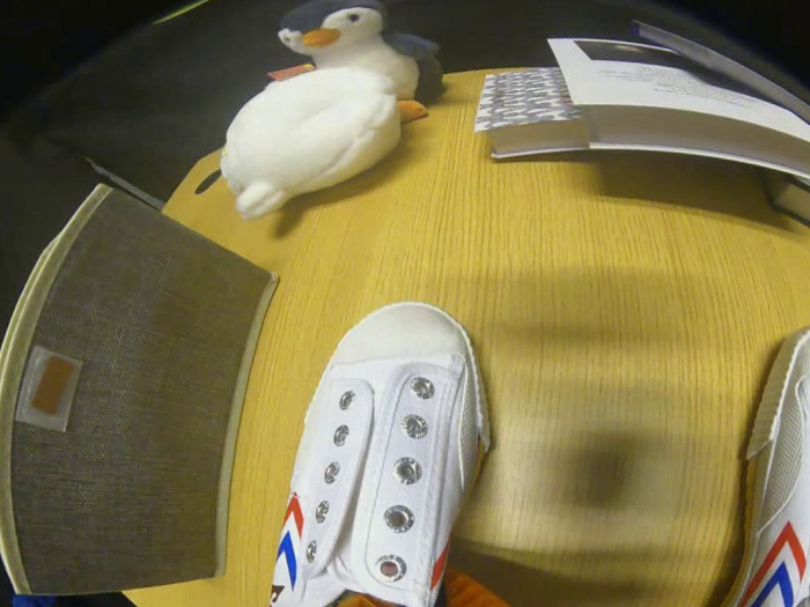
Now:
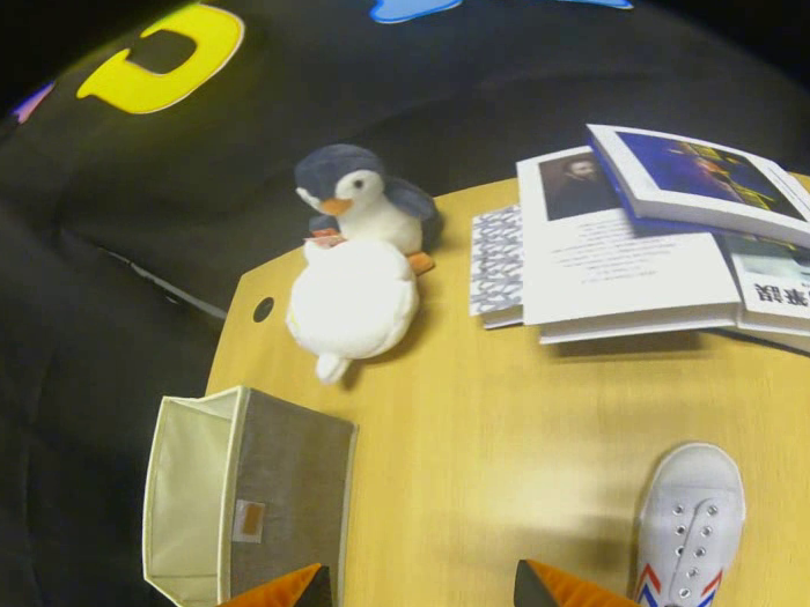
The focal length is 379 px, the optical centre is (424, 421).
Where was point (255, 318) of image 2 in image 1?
[196, 191]
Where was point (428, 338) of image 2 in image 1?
[406, 171]
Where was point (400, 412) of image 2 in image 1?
[349, 256]
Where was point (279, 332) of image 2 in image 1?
[216, 197]
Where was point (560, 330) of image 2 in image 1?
[623, 131]
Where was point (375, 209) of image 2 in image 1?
[365, 46]
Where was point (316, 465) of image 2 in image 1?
[193, 320]
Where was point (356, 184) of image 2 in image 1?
[350, 17]
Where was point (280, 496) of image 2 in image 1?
[116, 356]
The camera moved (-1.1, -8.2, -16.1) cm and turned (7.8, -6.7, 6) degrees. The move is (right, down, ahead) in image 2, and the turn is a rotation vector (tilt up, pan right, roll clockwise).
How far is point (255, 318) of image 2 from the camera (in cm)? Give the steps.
Same point in image 1: (196, 191)
Lens distortion: too large to triangulate
Depth ≈ 65.8 cm
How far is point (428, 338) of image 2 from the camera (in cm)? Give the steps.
Same point in image 1: (406, 171)
Lens distortion: too large to triangulate
Depth ≈ 43.0 cm
